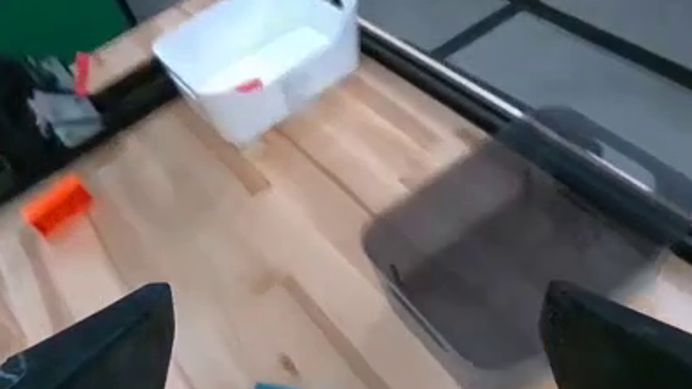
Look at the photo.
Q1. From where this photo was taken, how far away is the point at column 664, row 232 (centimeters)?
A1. The depth is 41.8 centimeters.

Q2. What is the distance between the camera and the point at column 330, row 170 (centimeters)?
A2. Roughly 55.4 centimeters.

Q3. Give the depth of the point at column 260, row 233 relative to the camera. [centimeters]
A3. 51.9 centimeters from the camera.

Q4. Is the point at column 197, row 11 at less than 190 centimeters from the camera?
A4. yes

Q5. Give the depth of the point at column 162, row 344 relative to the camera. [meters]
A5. The camera is 0.096 meters from the point at column 162, row 344.

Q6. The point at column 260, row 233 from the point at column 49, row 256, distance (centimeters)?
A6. Somewhere around 21.9 centimeters.

